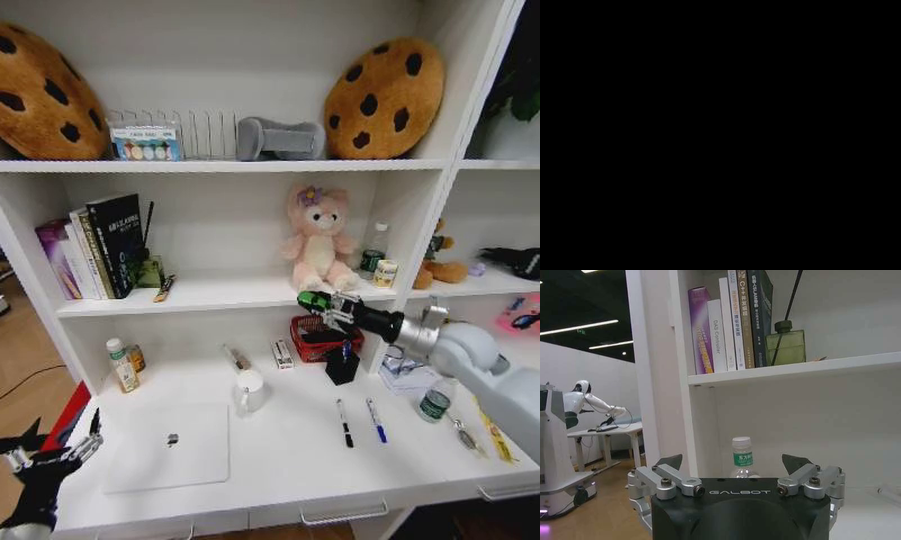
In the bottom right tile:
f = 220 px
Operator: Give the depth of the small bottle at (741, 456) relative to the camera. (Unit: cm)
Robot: 46.4 cm
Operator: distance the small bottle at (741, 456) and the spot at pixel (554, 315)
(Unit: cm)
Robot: 725.3 cm
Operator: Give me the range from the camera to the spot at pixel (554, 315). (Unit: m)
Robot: 5.707 m
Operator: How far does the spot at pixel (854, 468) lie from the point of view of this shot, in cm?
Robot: 63.0 cm
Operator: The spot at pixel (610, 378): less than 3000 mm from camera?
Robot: Nope
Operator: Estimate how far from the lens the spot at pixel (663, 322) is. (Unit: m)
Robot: 0.720 m
